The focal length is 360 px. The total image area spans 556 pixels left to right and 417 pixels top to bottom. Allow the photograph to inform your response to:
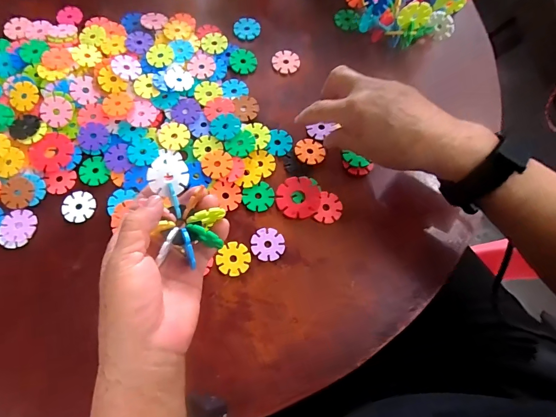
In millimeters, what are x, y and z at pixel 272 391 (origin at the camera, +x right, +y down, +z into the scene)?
(-5, 152, 298)

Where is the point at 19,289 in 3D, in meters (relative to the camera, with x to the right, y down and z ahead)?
(-0.236, 0.074, 0.303)

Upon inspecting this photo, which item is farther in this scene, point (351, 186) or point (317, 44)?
point (317, 44)

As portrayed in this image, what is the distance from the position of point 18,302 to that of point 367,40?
460 mm

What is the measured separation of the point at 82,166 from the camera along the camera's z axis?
34.7cm

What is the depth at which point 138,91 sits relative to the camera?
0.376m

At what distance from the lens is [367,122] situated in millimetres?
295

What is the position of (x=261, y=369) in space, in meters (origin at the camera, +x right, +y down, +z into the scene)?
(-0.014, 0.136, 0.302)

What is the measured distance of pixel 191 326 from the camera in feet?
0.771

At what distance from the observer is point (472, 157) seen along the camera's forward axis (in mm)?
272

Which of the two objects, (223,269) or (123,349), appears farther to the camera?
(223,269)

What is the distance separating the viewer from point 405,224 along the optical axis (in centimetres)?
37.3

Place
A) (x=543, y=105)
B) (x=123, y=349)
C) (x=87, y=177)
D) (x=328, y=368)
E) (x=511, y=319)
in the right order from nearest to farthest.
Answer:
(x=123, y=349), (x=328, y=368), (x=87, y=177), (x=511, y=319), (x=543, y=105)

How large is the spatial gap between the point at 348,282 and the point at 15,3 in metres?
0.498

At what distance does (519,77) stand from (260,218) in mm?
784

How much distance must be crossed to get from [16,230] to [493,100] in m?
0.521

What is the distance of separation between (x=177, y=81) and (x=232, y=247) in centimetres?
19.3

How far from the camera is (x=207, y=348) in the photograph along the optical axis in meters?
0.295

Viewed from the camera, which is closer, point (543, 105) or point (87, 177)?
point (87, 177)

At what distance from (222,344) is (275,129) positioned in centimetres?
22.0

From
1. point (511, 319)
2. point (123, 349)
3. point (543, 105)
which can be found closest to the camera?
point (123, 349)

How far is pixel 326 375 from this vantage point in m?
0.308

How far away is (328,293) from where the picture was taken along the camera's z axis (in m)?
0.335
